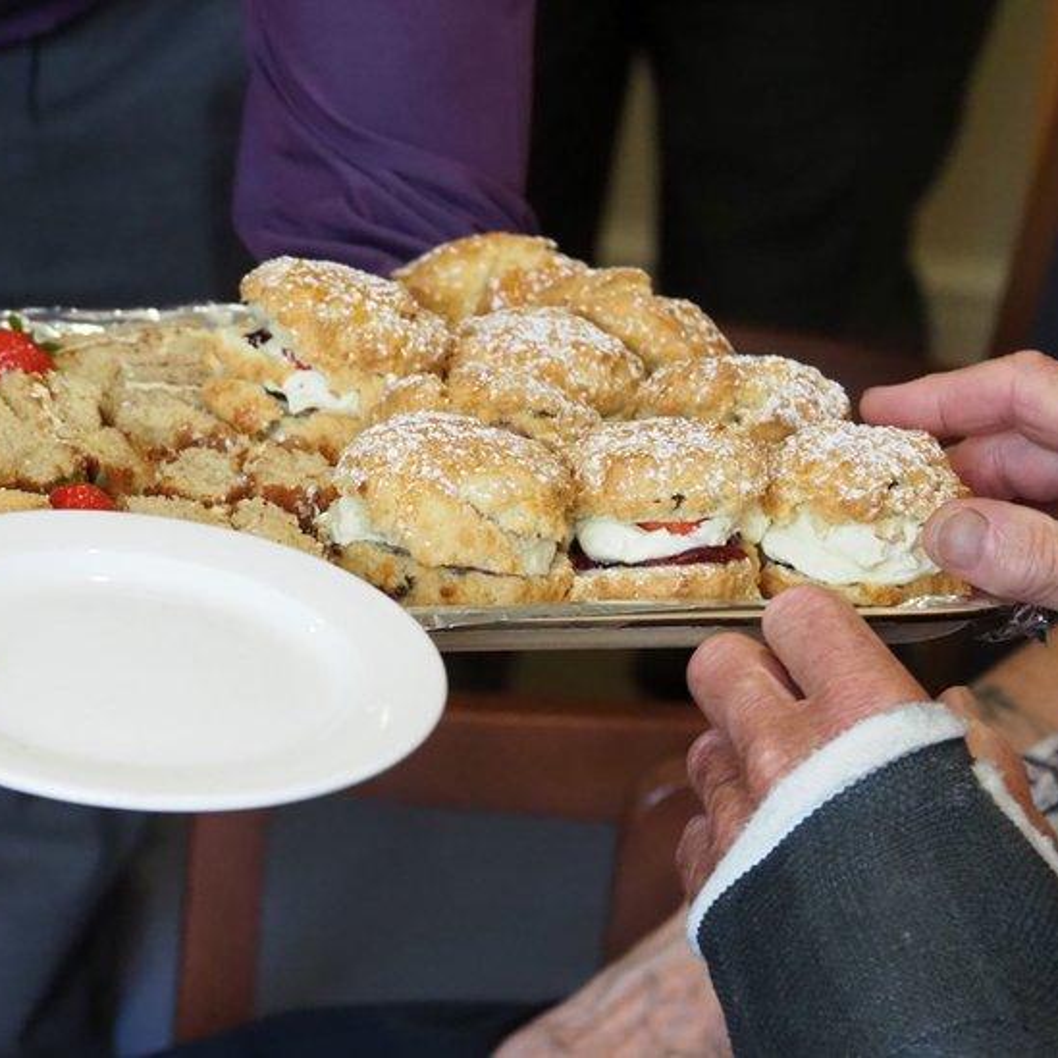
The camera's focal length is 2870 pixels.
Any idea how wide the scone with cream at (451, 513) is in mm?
73mm.
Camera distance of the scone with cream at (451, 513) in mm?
883mm.
